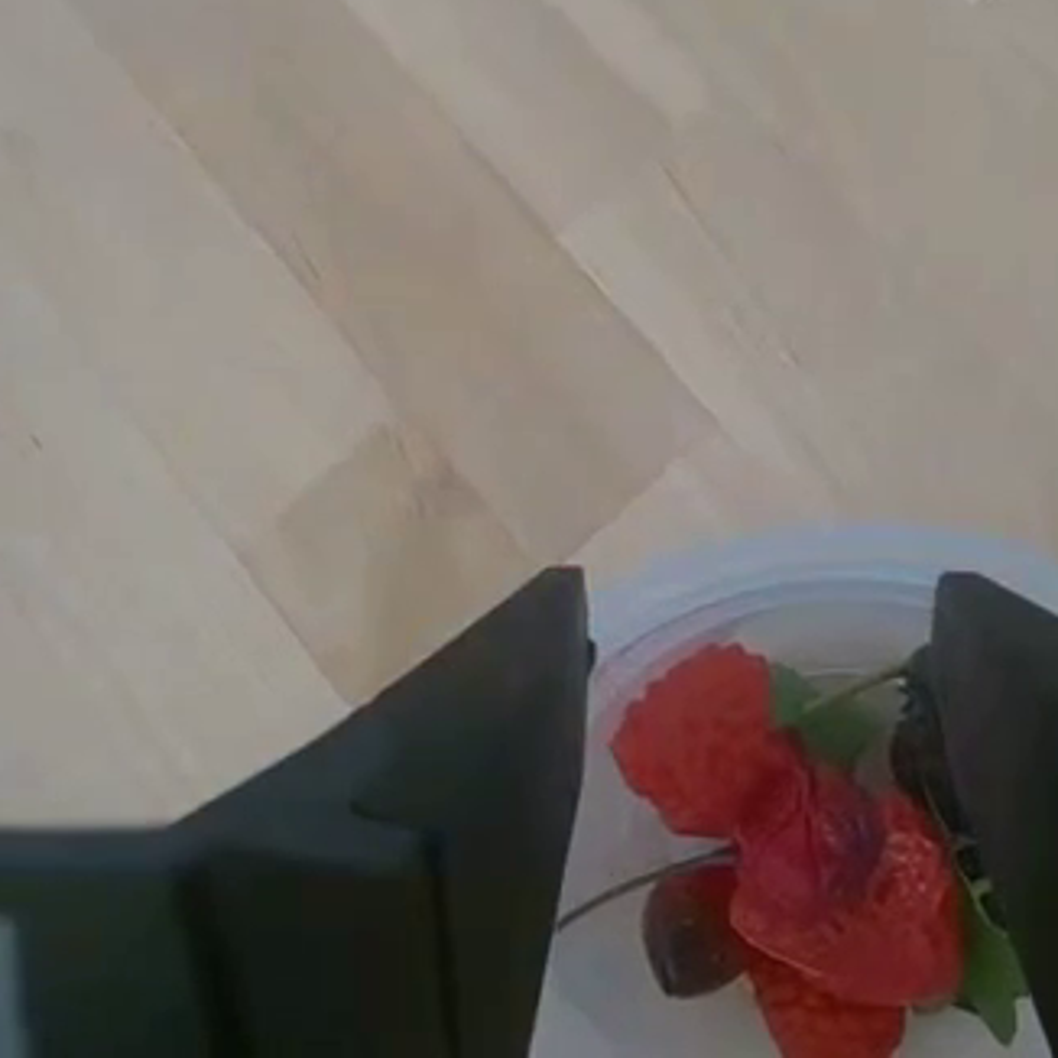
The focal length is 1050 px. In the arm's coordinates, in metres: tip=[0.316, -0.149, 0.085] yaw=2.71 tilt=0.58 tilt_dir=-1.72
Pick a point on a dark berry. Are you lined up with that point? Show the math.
Dark berry: at (689, 926)
Going straight down, the gripper lands at: (801, 659)
Gap right in the picture ≈ -0.019 m
Gap up in the picture ≈ -0.044 m
Picture right, in the arm's axes = (cos(yaw), sin(yaw)) = (cos(2.71), sin(2.71)) = (-0.908, 0.418)
Picture up, in the arm's axes = (-sin(yaw), cos(yaw)) = (-0.418, -0.908)
Move = gap right × picture right + gap up × picture up = -0.019 × (-0.908, 0.418) + (-0.044) × (-0.418, -0.908) = (0.036, 0.032) m
Goal = tip + move = (0.316, -0.149) + (0.036, 0.032) = (0.352, -0.117) m
Length of the move = √(0.036² + 0.032²) = 0.048 m
Lined up (within 0.02 m)? 0.048 ≥ 0.02, so no
